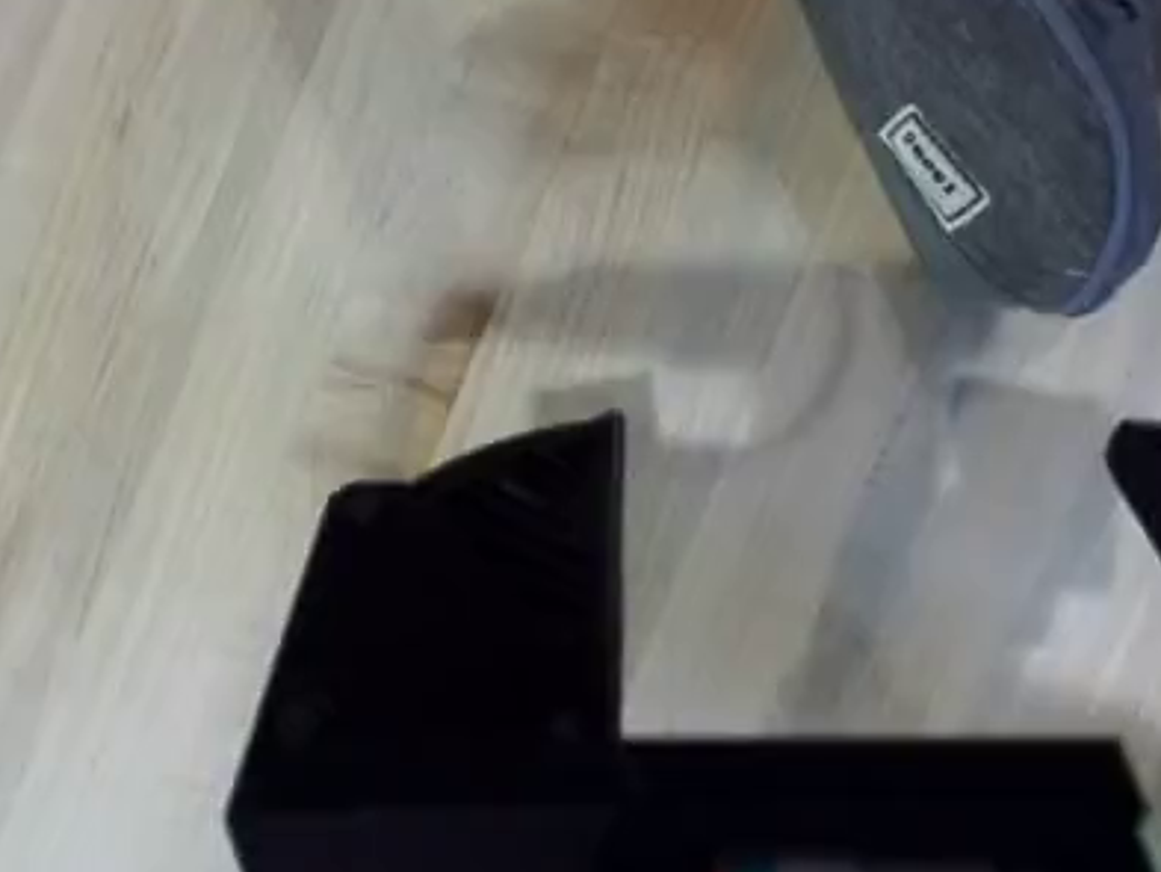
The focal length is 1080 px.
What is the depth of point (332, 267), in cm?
36.9
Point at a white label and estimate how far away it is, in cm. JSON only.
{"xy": [952, 196], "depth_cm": 31.6}
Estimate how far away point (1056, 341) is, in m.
0.350
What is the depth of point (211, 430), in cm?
37.1
